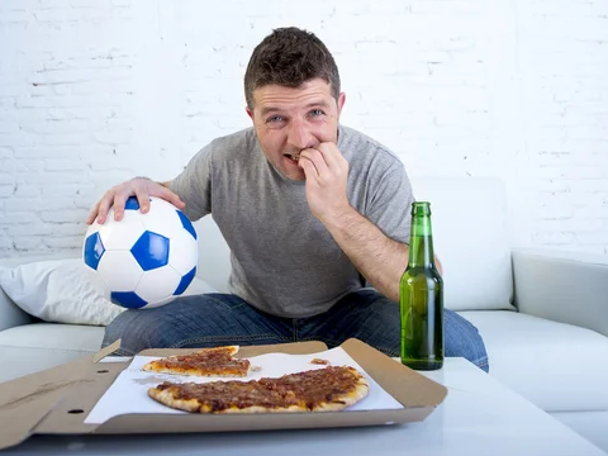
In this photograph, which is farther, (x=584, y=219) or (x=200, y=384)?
(x=584, y=219)

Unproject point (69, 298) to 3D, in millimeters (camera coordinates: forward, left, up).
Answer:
(2155, 756, -226)

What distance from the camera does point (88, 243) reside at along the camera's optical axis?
1599 millimetres

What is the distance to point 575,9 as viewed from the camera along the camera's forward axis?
2.99m

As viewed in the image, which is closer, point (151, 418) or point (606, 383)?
point (151, 418)

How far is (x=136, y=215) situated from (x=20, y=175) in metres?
1.65

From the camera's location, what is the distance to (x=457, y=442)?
809 mm

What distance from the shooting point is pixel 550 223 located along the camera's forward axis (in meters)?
3.03

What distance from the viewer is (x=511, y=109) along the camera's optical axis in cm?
299

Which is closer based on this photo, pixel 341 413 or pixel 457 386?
pixel 341 413

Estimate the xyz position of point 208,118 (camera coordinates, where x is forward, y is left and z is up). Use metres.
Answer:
(2.94, 0.42, 0.48)

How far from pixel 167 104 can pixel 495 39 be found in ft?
4.83

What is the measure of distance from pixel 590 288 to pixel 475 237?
1.81 ft

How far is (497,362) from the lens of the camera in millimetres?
1844

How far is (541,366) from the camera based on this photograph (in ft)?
6.09

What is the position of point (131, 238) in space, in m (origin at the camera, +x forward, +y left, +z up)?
(1.54, 0.40, -0.02)

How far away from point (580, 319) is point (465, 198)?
0.66 meters

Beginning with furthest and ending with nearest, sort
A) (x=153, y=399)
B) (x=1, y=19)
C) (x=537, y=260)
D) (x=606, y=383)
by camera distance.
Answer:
(x=1, y=19) → (x=537, y=260) → (x=606, y=383) → (x=153, y=399)

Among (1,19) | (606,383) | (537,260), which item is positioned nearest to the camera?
(606,383)

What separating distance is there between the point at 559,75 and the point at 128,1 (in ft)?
6.30

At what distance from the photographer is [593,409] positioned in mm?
1887

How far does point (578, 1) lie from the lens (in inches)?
118

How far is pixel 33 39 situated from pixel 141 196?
172 cm
